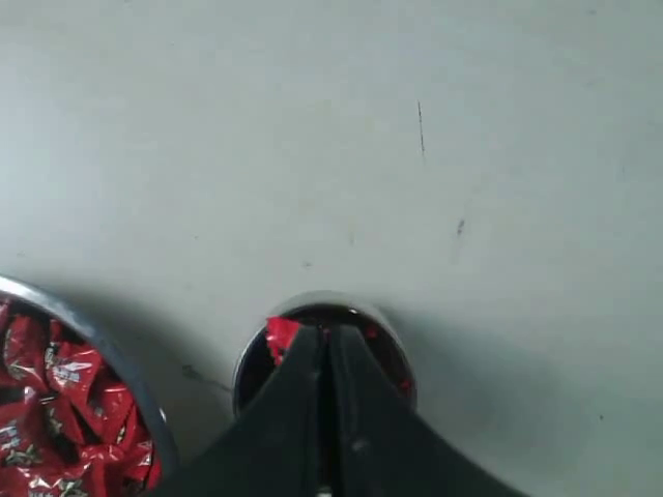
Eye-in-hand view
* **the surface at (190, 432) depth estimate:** 25.6 centimeters
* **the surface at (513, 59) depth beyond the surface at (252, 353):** 8.9 centimeters
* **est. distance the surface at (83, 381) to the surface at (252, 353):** 10.0 centimeters
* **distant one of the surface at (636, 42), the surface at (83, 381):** The surface at (636, 42)
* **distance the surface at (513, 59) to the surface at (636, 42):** 6.7 centimeters
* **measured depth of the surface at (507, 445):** 25.5 centimeters
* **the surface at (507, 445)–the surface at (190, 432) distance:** 15.7 centimeters
